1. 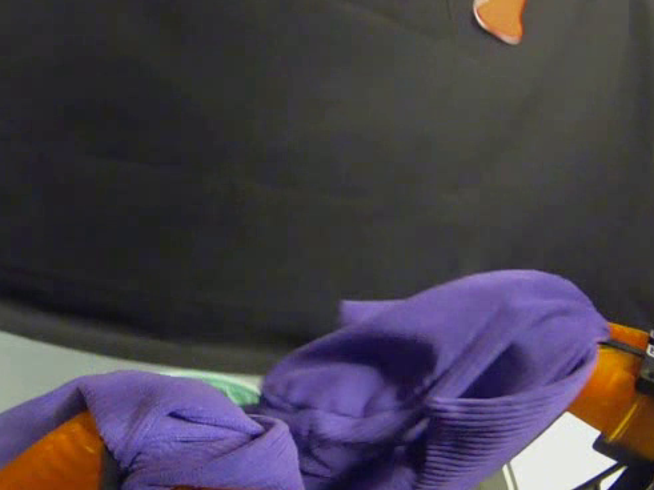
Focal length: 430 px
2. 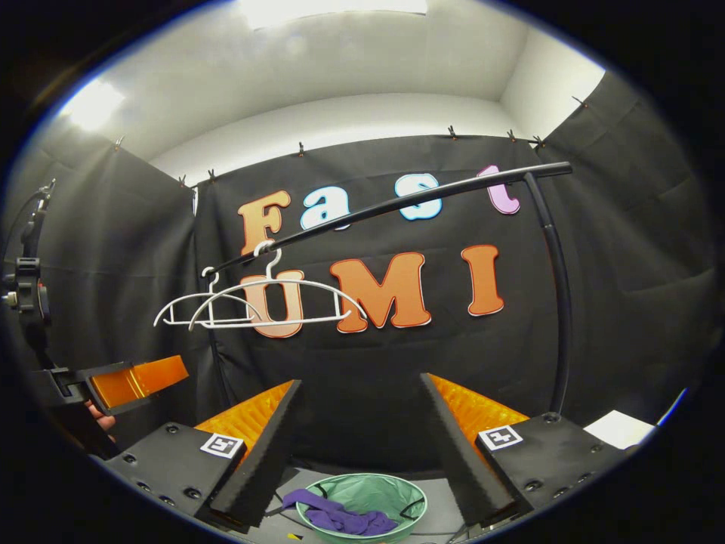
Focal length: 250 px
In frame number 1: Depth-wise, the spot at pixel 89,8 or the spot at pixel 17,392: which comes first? the spot at pixel 89,8
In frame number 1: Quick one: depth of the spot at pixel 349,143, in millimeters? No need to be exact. approximately 692 mm
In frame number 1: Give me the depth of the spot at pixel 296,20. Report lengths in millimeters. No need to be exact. approximately 529 mm
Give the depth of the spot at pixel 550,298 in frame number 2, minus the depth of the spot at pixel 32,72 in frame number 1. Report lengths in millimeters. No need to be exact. 431 mm
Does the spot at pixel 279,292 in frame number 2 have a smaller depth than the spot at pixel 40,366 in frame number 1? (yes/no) no
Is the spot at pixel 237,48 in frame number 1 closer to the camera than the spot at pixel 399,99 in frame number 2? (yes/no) yes
